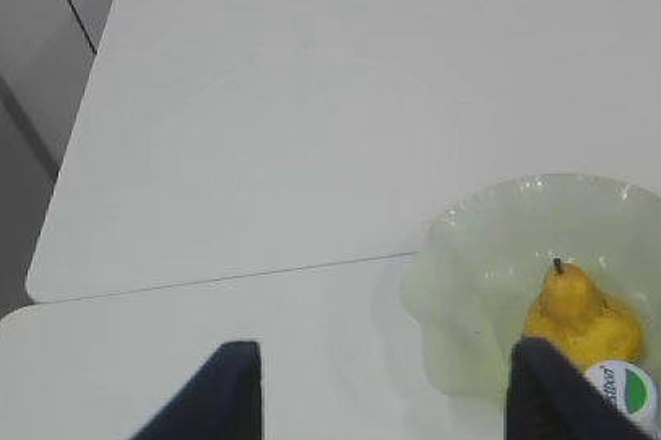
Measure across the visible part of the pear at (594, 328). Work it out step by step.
Actual size ≈ 7.6 cm
Endpoints: (539, 294), (640, 356)
Apparent size = √((640 - 539)² + (356 - 294)²) = 119 px
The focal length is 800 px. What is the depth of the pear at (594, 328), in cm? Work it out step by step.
Depth = focal length × actual size / apparent size = 800 × 7.6 / 119 = 51.1 cm
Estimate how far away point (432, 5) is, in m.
0.891
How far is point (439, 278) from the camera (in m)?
0.572
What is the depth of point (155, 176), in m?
0.755
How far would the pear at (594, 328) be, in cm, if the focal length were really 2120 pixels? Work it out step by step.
Depth = focal length × actual size / apparent size = 2120 × 7.6 / 119 = 135.4 cm
